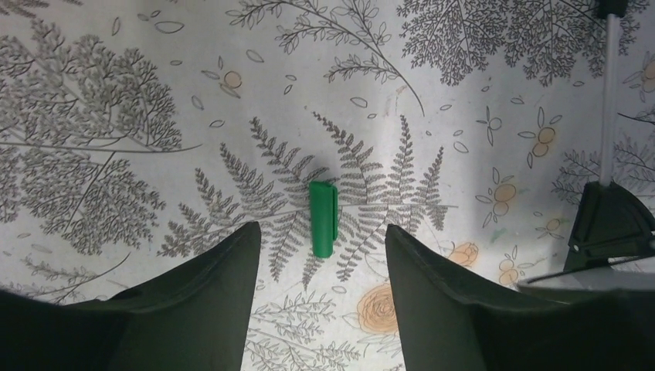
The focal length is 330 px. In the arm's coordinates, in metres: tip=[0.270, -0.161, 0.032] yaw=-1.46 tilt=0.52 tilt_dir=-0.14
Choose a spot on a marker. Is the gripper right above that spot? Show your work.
Marker: pixel (324, 193)
Spot straight below the gripper: (319, 213)
Gap right in the picture ≈ 0.003 m
Gap up in the picture ≈ 0.010 m
Picture right, in the arm's axes = (cos(yaw), sin(yaw)) = (cos(-1.46), sin(-1.46)) = (0.111, -0.994)
Picture up, in the arm's axes = (-sin(yaw), cos(yaw)) = (0.994, 0.111)
Move = gap right * picture right + gap up * picture up = 0.003 * (0.111, -0.994) + 0.010 * (0.994, 0.111) = (0.010, -0.002) m
New position = tip + move = (0.270, -0.161) + (0.010, -0.002) = (0.280, -0.163) m
Length of the move = sqrt(0.010^2 + (-0.002)^2) = 0.010 m
Lined up (within 0.02 m)? 0.010 < 0.02, so yes
